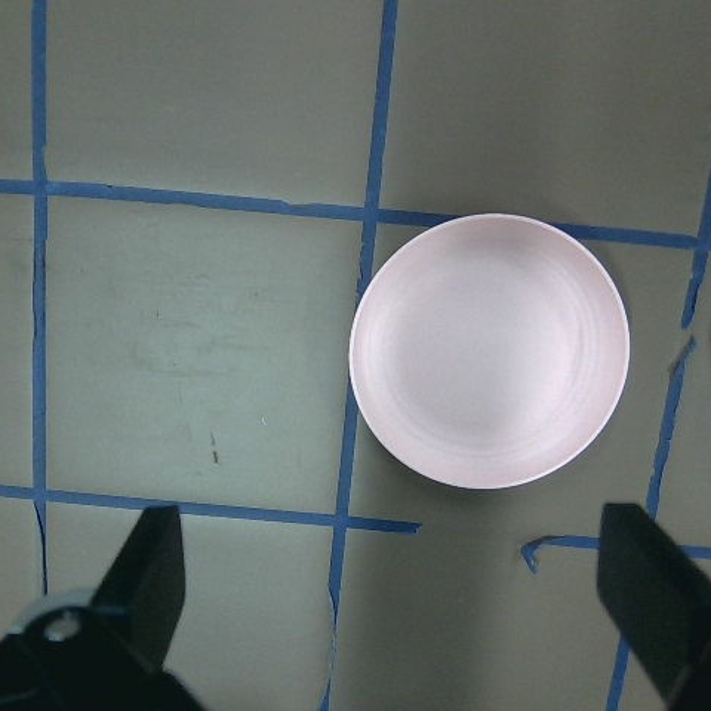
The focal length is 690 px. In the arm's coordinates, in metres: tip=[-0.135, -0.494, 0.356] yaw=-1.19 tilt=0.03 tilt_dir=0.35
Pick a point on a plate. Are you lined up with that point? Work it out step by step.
Plate: at (491, 334)
Going straight down, the gripper lands at: (366, 324)
Error right in the picture ≈ 0.091 m
Error up in the picture ≈ -0.010 m
Picture right, in the arm's axes = (cos(yaw), sin(yaw)) = (cos(-1.19), sin(-1.19)) = (0.372, -0.928)
Picture up, in the arm's axes = (-sin(yaw), cos(yaw)) = (0.928, 0.372)
Move = error right · picture right + error up · picture up = 0.091 · (0.372, -0.928) + (-0.010) · (0.928, 0.372) = (0.025, -0.088) m
Target = tip + move = (-0.135, -0.494) + (0.025, -0.088) = (-0.110, -0.582) m
Length of the move = √(0.025² + (-0.088)²) = 0.091 m
Lined up (within 0.02 m)? 0.091 ≥ 0.02, so no
